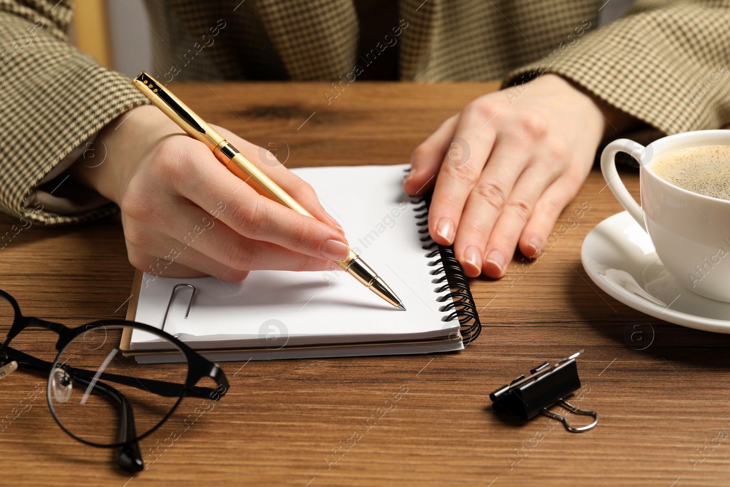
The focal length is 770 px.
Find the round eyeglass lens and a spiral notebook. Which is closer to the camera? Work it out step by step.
Round eyeglass lens: at (113, 386), depth ≈ 25.6 cm
Spiral notebook: at (323, 293), depth ≈ 29.3 cm
Comparison: 25.6 < 29.3
Answer: round eyeglass lens
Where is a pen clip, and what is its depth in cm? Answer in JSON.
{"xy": [166, 98], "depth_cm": 29.6}
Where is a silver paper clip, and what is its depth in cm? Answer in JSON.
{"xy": [173, 297], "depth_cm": 29.0}
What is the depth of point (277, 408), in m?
0.248
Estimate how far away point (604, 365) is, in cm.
26.4
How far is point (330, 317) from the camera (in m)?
0.278
